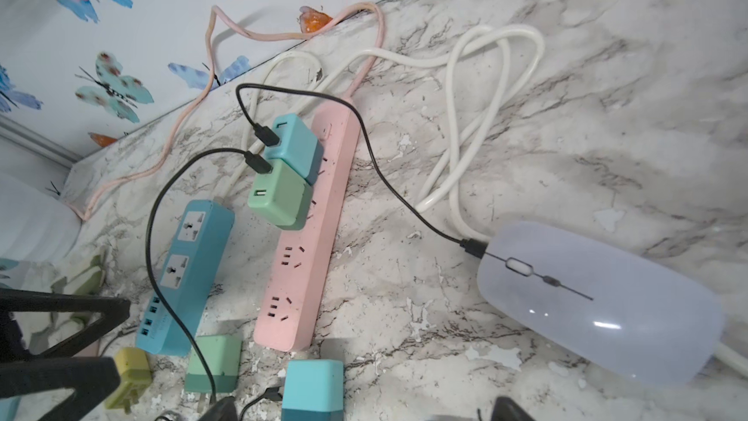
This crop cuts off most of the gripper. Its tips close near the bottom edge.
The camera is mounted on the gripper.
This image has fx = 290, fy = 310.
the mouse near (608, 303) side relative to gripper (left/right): Right.
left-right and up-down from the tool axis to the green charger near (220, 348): Left 12.1 cm, down 9.7 cm.
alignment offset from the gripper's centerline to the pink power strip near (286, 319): Left 5.7 cm, down 6.1 cm.
